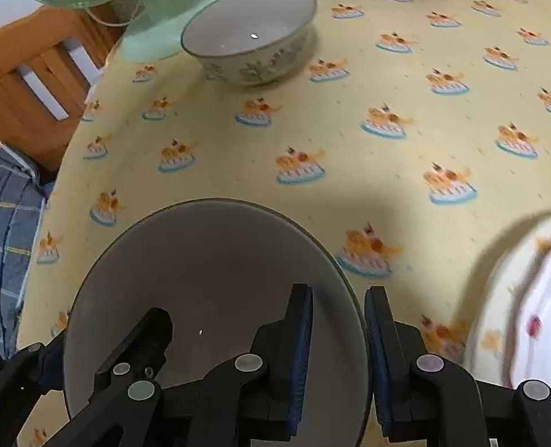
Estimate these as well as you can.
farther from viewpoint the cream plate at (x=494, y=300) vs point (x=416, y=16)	point (x=416, y=16)
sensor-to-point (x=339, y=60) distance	316mm
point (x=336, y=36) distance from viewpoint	337mm
